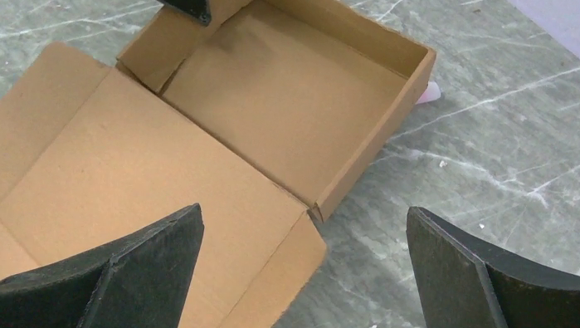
Query: does the camera sit more than 0.3 meters from the surface at (309, 150)
Return a boolean.
Result: True
Query: How far is the surface at (471, 70) from me, looking through this camera? (in meters) Use a full sentence.
Result: The distance from the camera to the surface at (471, 70) comes out to 0.435 meters.
Query: If I'm looking through this camera, how far away is the surface at (129, 58)? (in meters) Use a full sentence.
Result: The surface at (129, 58) appears at a camera distance of 0.384 meters.
Query: Let me know the depth of the surface at (47, 149). (in meters) Use a full sentence.
Result: The z-distance from the camera to the surface at (47, 149) is 0.365 meters.
